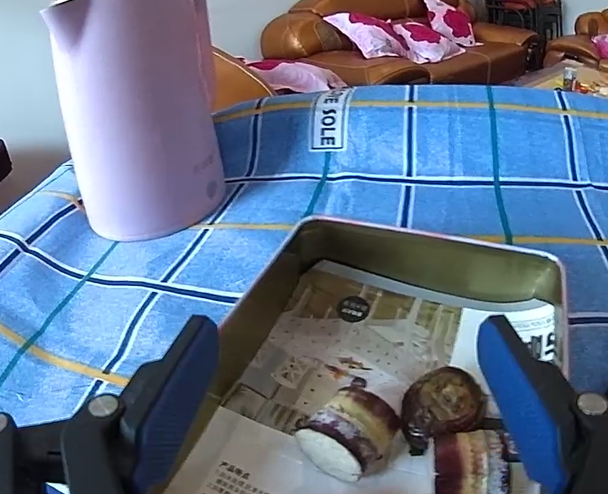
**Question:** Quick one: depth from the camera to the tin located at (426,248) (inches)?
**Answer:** 8.7 inches.

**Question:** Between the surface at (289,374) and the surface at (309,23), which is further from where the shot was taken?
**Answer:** The surface at (309,23).

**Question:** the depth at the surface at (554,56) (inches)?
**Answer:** 100.1 inches.

